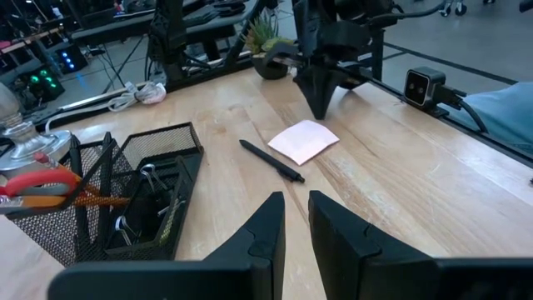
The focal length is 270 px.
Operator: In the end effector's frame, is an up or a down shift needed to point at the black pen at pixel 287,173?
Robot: Down.
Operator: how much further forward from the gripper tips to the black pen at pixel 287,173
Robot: Approximately 0.21 metres.
